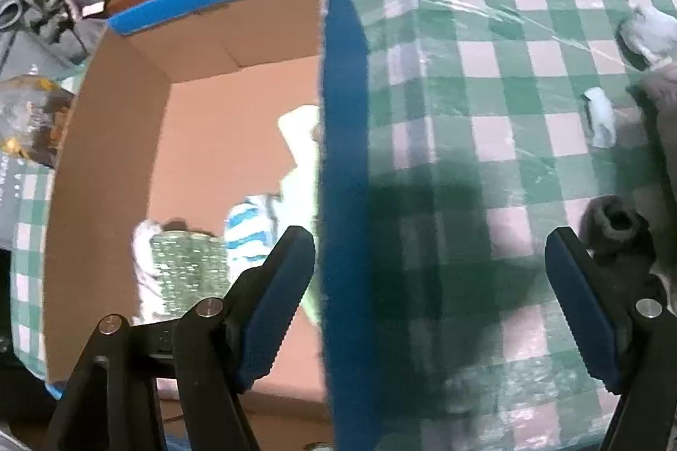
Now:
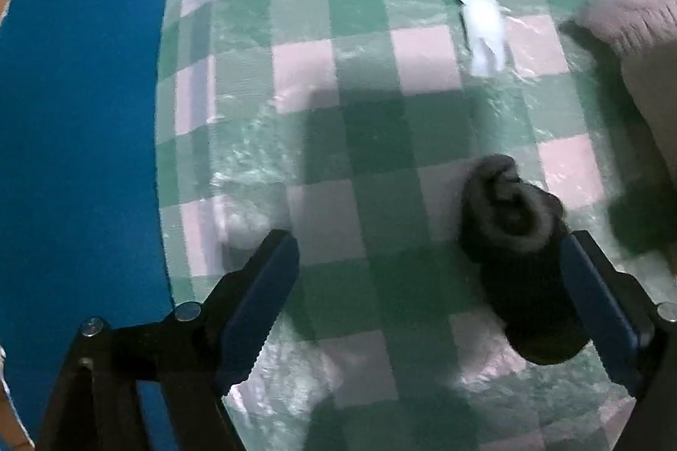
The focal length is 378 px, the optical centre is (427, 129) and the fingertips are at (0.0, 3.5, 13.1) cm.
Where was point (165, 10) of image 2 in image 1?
[369, 75]
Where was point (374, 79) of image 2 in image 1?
[536, 143]
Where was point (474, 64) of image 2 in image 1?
[595, 139]
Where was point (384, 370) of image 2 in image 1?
[540, 333]
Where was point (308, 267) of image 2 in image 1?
[498, 261]
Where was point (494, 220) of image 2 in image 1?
[609, 224]
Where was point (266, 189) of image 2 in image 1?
[473, 210]
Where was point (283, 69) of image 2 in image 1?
[479, 132]
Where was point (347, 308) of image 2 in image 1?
[518, 289]
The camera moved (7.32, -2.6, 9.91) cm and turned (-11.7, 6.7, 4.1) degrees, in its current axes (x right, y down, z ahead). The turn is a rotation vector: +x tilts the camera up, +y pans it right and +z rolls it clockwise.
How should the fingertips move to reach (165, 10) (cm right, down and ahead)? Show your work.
In image 1: (369, 75)
Lens distortion: too large to triangulate
Estimated depth ≈ 18.1 cm
Right of the camera ≈ -16.0 cm
Down from the camera ≈ -7.3 cm
Offset = (right, down, depth) - fingertips = (-16.0, -7.3, 18.1) - (0.0, 3.5, 13.1) = (-16.0, -10.8, 5.0) cm
Between the fingers? no
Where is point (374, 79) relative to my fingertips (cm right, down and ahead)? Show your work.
In image 1: (536, 143)
Lens distortion: small
Corrected for the turn = (536, 143) rotated by (11.7, -6.7, -4.1) degrees = (489, 60)
Disparity in x = 489 - 374 = 115 px
Pixels from centre = 489 - 427 = 62 px
Depth = (focal length × move right - pixels from centre × move ahead) / disparity = (378 × 7.32 - 62 × 9.91) / 115 = (2766.96 - 614.42) / 115 = 2152.54 / 115 = 18.7 cm
Right of the camera = (x - centre x) × depth / focal length = (374 - 427) × 18.7 / 378 = -2.6 cm
Down from the camera = (y - centre y) × depth / focal length = (79 - 129) × 18.7 / 378 = -2.5 cm
Offset = (right, down, depth) - fingertips = (-2.6, -2.5, 18.7) - (0.0, 3.5, 13.1) = (-2.6, -6.0, 5.6) cm
Between the fingers? no
